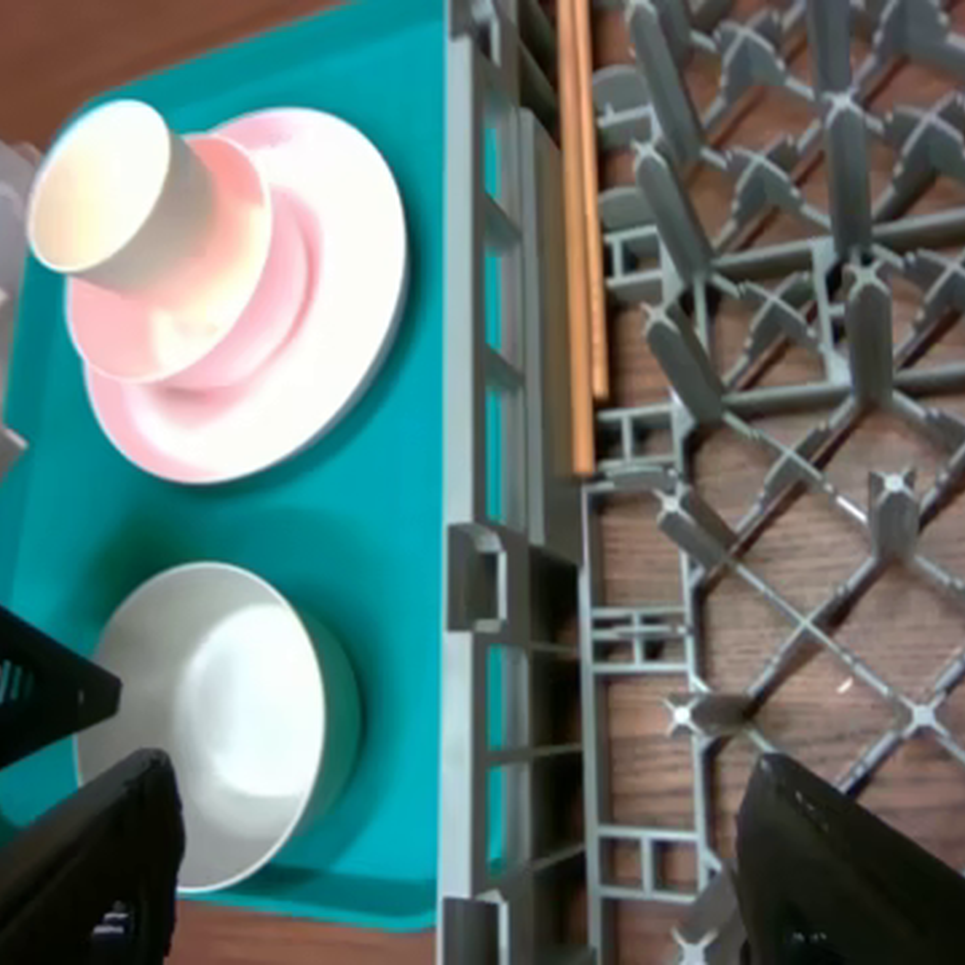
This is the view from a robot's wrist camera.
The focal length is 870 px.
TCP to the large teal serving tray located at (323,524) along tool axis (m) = 0.266
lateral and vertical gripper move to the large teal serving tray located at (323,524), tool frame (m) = 0.060 left and 0.105 down
